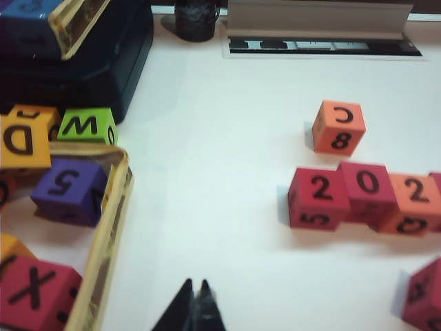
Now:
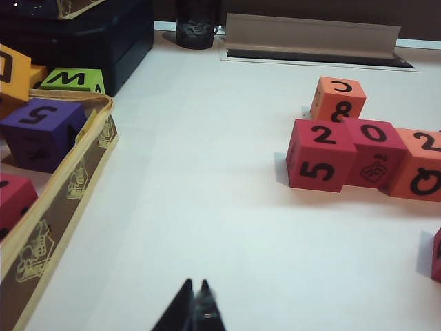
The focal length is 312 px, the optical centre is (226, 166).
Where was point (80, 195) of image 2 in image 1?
[110, 253]
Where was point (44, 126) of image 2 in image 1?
[71, 198]
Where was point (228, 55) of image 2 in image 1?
[231, 50]
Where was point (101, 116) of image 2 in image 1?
[119, 172]
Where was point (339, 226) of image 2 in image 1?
[331, 271]
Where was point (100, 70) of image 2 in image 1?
[109, 109]
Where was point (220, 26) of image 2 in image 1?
[221, 9]
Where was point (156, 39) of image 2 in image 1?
[155, 30]
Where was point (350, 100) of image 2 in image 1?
[350, 132]
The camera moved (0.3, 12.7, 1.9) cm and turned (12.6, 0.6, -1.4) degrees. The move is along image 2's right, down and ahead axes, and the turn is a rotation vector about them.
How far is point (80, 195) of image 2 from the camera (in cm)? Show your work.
Same point in image 1: (110, 253)
Lens distortion: small
Without the rotation = (110, 253) rotated by (-12.6, -0.6, 1.4) degrees = (92, 330)
Shift in y = 330 - 195 = 135 px
Pixels from centre = 330 - 166 = 164 px
Depth = (focal length · move down - pixels from centre · move ahead) / shift = (312 · 12.7 - 164 · 1.9) / 135 = (3962.4 - 311.6) / 135 = 3650.8 / 135 = 27.0 cm
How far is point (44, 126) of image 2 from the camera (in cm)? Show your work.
Same point in image 1: (71, 198)
Lens distortion: small
Without the rotation = (71, 198) rotated by (-12.6, -0.6, 1.4) degrees = (58, 266)
Shift in y = 266 - 126 = 140 px
Pixels from centre = 266 - 166 = 100 px
Depth = (focal length · move down - pixels from centre · move ahead) / shift = (312 · 12.7 - 100 · 1.9) / 140 = (3962.4 - 190) / 140 = 3772.4 / 140 = 26.9 cm
